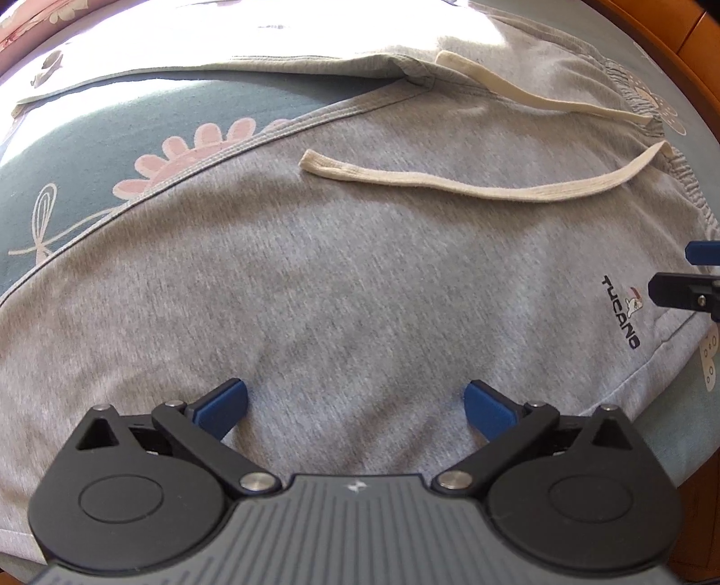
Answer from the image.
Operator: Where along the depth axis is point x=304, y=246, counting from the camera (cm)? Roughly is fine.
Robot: 16 centimeters
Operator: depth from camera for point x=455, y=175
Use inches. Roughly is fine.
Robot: 7 inches
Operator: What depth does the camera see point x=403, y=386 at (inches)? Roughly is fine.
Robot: 6 inches
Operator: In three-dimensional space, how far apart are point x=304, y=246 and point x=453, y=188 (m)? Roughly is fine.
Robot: 0.09 meters
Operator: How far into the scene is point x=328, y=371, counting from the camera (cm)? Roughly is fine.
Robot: 15 centimeters
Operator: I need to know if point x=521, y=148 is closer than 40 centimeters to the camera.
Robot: Yes
